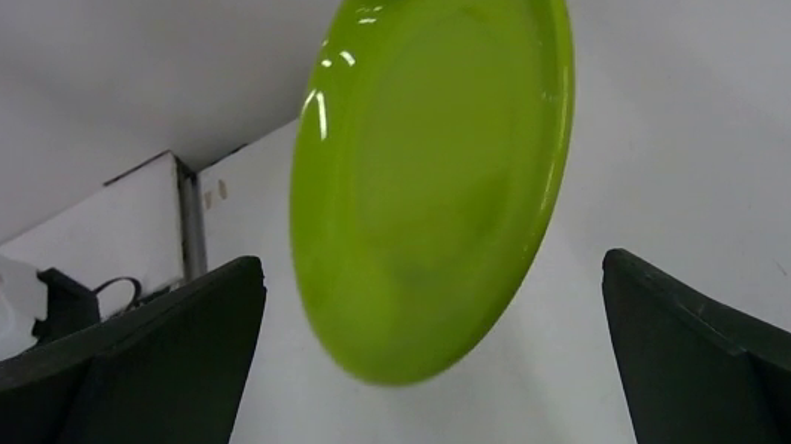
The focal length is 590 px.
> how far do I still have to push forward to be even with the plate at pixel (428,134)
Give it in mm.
56
